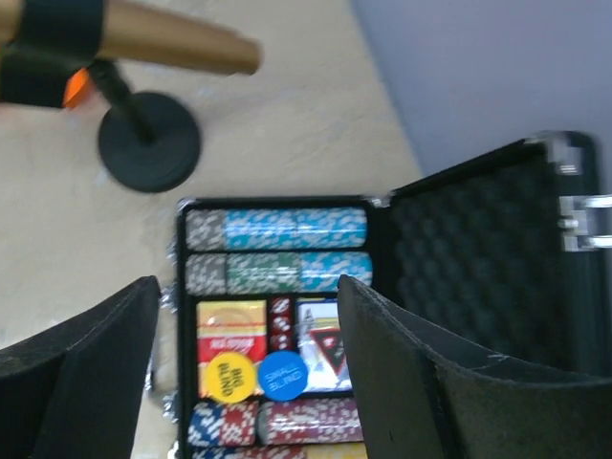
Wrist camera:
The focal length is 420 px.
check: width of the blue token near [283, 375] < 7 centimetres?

Yep.

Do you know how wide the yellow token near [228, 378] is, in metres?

About 0.050 metres across.

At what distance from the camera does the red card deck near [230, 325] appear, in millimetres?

The camera is 406 millimetres from the red card deck near [230, 325].

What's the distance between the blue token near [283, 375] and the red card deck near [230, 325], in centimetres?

Straight line: 6.9 centimetres.

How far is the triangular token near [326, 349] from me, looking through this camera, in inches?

Its depth is about 15.9 inches.

